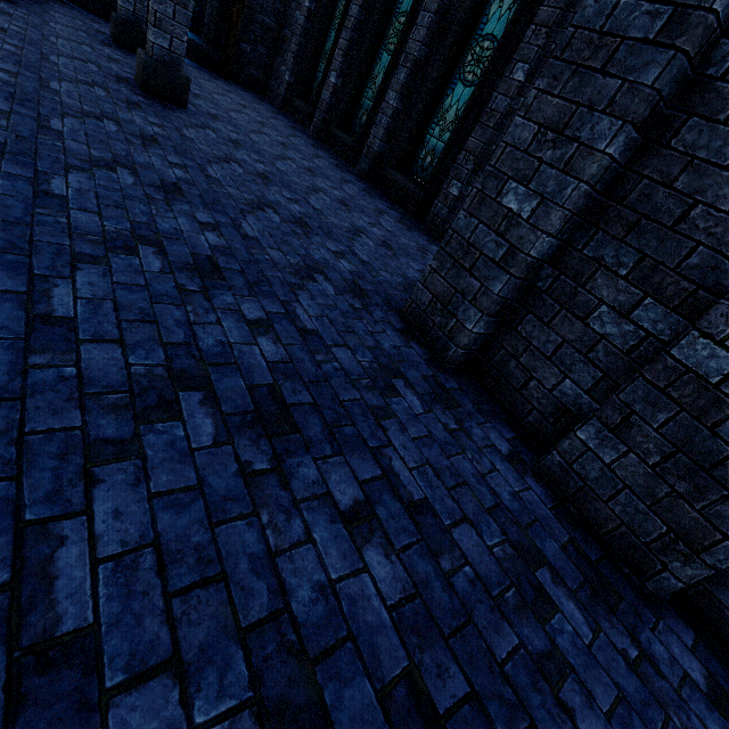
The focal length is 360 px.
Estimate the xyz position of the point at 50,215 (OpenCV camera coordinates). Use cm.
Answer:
(-214, -101, 248)

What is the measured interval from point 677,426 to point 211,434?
2563 millimetres

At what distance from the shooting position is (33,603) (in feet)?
3.49

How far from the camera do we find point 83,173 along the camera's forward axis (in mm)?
3125

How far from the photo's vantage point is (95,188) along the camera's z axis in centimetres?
302

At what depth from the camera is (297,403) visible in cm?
216

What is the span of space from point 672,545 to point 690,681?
2.12 feet

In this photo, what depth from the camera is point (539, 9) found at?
5793 mm

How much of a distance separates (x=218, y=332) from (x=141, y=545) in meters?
1.35

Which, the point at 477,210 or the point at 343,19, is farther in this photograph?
the point at 343,19

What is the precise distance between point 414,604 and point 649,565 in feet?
5.46

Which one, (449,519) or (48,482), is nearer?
(48,482)

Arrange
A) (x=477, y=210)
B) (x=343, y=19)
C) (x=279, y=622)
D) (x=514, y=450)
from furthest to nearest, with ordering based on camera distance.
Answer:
1. (x=343, y=19)
2. (x=477, y=210)
3. (x=514, y=450)
4. (x=279, y=622)

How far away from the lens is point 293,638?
1.28 metres

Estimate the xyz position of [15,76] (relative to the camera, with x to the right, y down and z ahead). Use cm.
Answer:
(-394, -324, 411)

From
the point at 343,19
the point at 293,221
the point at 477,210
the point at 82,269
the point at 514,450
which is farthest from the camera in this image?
the point at 343,19

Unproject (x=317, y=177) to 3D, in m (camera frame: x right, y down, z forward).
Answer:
(-0.92, -3.65, 7.10)

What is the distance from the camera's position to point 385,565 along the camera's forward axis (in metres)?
1.64

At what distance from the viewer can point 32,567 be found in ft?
3.68

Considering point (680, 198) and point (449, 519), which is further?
point (680, 198)

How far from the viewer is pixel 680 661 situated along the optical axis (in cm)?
197

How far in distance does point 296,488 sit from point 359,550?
1.32 ft

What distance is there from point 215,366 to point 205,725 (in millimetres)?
1527
